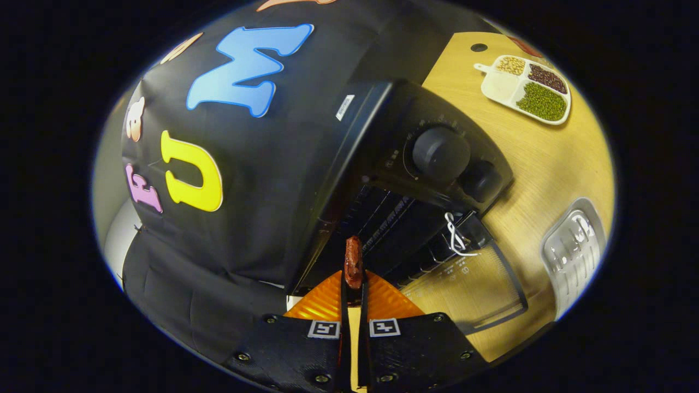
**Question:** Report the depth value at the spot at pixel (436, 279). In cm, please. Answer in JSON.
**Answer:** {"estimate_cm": 22.2}

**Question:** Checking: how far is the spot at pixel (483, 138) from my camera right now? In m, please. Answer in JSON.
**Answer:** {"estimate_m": 0.098}

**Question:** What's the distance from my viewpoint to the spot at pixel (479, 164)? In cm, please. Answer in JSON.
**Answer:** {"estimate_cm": 11.3}

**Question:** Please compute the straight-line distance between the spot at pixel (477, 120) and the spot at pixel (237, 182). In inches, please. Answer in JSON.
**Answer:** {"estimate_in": 23.8}

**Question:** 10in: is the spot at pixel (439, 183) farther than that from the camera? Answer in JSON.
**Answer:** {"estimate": false}

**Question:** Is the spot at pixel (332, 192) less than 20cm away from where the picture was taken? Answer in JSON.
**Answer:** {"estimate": true}

